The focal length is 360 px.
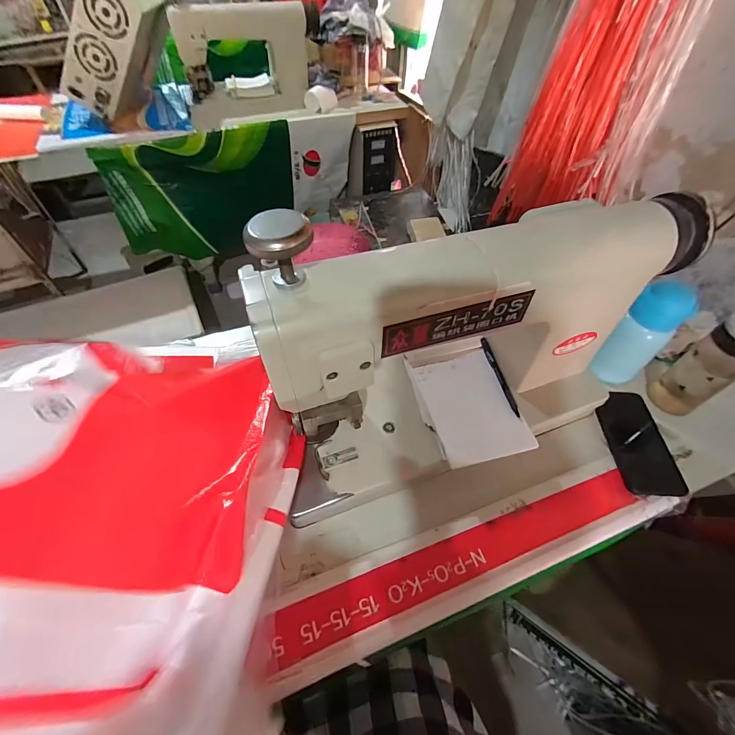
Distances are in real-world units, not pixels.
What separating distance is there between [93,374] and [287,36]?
144.0 centimetres

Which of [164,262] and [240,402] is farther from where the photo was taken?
[164,262]

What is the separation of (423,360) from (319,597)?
1.117 feet

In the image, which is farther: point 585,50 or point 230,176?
point 230,176

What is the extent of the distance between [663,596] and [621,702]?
0.216m

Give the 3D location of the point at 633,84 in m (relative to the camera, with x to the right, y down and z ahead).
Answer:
(0.514, -0.545, 0.692)

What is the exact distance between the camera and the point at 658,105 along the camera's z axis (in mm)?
698

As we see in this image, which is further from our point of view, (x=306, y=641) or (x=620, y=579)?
(x=620, y=579)

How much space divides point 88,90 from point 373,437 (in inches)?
55.69

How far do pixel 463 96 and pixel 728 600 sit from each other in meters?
1.451

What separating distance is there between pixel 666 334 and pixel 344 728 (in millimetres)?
674

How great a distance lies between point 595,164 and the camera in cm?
78.1

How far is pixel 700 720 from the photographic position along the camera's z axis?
0.541 m

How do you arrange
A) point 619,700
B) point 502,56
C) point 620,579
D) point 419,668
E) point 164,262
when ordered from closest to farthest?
point 419,668 < point 619,700 < point 620,579 < point 502,56 < point 164,262

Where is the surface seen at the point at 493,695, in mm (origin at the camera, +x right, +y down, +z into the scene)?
(300, 787, 854)

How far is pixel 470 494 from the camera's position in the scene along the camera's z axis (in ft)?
2.287

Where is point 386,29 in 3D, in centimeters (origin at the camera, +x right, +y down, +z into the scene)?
(7.5, -131.7, 139.6)

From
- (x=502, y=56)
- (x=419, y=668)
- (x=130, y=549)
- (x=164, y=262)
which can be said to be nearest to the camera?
(x=130, y=549)

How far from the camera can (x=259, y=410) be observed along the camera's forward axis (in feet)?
1.355

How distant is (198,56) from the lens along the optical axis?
1208 millimetres

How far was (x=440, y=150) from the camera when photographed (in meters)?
1.405

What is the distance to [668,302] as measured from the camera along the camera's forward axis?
492mm

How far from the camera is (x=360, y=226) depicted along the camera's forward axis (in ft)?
4.578
